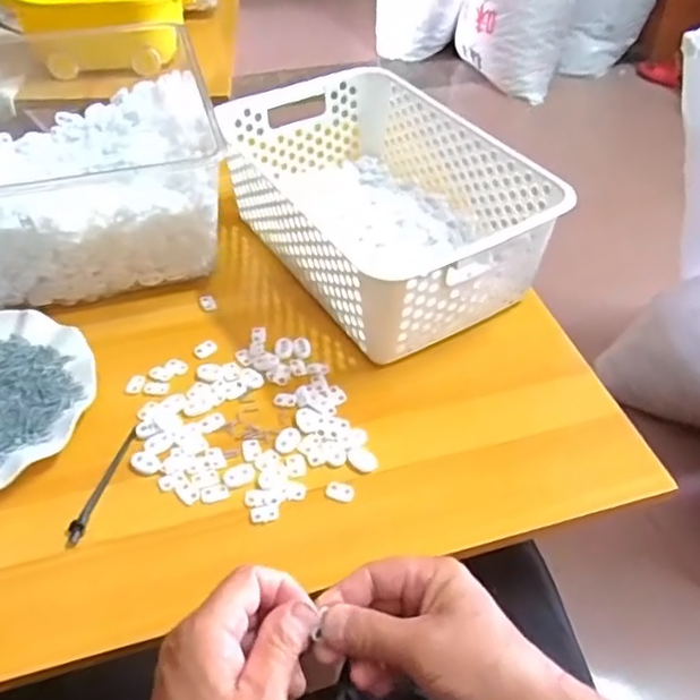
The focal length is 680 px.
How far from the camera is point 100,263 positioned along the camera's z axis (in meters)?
0.597

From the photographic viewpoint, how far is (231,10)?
113.6 centimetres

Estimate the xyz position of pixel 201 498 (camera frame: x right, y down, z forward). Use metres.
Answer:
(-0.106, 0.106, 0.487)

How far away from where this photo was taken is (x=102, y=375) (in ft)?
1.868

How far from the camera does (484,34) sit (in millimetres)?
1947

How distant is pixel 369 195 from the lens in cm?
70.9

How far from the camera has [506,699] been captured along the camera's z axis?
0.332 metres

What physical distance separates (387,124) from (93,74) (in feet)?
1.546

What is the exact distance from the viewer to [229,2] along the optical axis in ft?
3.708

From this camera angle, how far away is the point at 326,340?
60.0 cm

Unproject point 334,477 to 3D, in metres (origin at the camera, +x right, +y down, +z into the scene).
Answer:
(-0.011, 0.094, 0.502)

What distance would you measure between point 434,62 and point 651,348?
4.552ft

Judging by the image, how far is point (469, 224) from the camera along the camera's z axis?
2.175ft

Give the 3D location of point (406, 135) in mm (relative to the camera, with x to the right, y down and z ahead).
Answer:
(59, -225, 717)

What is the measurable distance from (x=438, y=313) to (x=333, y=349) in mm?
99

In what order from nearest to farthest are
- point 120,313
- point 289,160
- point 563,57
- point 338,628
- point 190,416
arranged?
1. point 338,628
2. point 190,416
3. point 120,313
4. point 289,160
5. point 563,57

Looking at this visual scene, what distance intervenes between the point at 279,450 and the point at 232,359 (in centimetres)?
10.6

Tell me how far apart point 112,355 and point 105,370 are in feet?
0.065

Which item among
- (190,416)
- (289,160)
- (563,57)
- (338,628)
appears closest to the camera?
(338,628)

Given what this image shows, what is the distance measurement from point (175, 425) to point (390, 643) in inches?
9.96

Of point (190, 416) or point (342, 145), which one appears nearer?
point (190, 416)

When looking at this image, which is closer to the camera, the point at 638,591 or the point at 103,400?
the point at 103,400

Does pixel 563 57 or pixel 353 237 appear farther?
pixel 563 57
